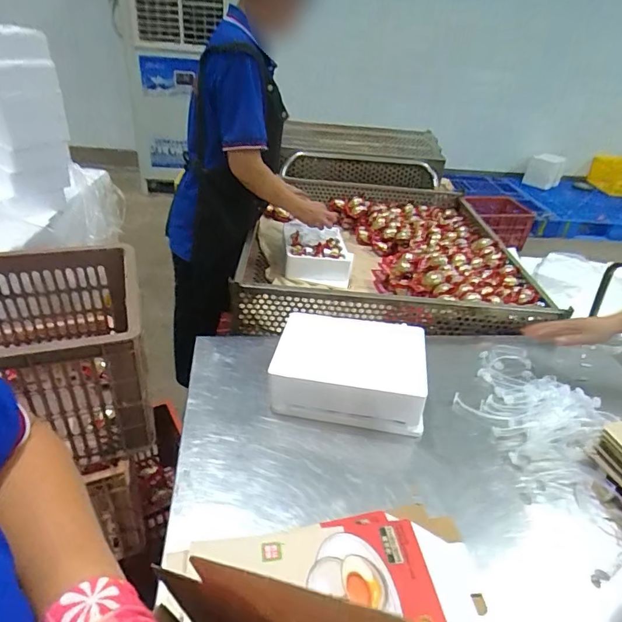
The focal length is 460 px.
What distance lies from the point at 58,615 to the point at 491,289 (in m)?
1.139

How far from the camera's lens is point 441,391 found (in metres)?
0.882

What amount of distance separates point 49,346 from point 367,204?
1.436m

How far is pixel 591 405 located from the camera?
816 millimetres

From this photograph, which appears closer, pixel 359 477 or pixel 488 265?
pixel 359 477

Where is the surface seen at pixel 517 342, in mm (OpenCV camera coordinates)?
(477, 72, 1053)

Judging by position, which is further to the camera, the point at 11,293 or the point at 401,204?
the point at 401,204

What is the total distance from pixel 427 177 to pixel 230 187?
1053mm

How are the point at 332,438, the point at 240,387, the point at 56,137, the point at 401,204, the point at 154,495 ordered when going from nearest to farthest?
the point at 332,438 → the point at 240,387 → the point at 154,495 → the point at 56,137 → the point at 401,204

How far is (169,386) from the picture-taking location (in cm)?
215.0

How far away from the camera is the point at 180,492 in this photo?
661mm

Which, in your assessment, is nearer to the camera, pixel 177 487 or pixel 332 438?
pixel 177 487

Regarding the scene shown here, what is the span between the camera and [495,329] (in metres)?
1.068

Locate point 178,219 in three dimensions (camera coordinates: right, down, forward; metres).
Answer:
(-0.391, -0.270, 1.348)

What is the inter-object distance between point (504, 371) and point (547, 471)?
0.818 feet

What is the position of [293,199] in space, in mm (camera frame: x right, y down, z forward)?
(-51, -321, 1316)

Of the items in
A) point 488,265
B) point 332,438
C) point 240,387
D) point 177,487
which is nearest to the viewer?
point 177,487

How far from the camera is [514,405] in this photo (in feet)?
2.717

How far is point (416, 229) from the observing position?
1.689 m

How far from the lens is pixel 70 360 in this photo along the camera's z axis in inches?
24.59

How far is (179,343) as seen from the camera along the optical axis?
152.2 cm

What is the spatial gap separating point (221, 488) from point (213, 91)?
89.2cm

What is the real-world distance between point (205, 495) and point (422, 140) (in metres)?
1.844
